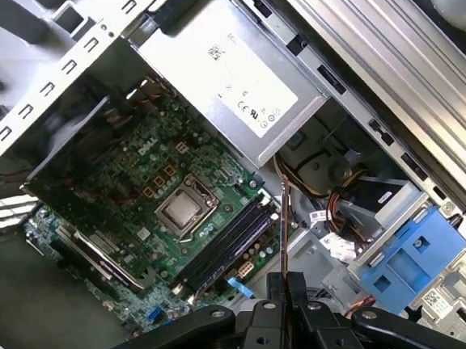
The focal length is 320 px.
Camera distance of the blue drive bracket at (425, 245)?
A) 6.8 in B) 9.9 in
B
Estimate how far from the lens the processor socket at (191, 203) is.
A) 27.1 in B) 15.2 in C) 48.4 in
B
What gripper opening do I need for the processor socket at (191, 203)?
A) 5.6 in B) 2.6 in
B
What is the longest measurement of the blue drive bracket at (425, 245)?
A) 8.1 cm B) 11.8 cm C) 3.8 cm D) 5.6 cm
A
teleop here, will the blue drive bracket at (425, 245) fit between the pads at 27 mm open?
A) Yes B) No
B
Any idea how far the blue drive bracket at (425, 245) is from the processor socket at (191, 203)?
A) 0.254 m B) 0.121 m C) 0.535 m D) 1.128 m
A
